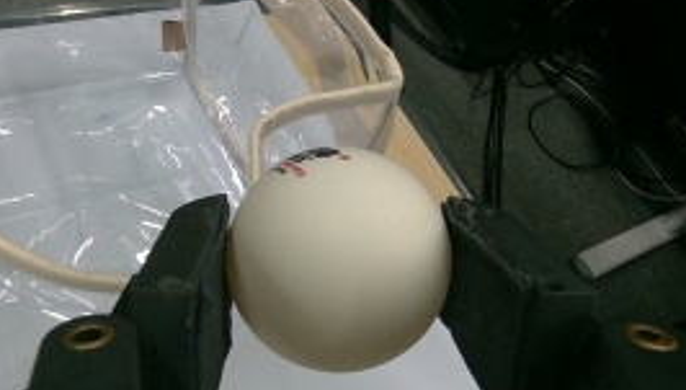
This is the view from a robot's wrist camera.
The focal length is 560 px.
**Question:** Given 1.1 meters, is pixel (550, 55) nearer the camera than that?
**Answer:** nope

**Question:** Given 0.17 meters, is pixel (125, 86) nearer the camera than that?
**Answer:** nope

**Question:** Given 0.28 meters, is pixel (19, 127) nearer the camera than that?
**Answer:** nope

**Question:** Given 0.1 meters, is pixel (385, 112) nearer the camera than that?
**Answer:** nope

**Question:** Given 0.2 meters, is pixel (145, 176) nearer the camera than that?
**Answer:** nope

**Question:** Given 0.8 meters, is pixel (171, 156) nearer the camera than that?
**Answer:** yep

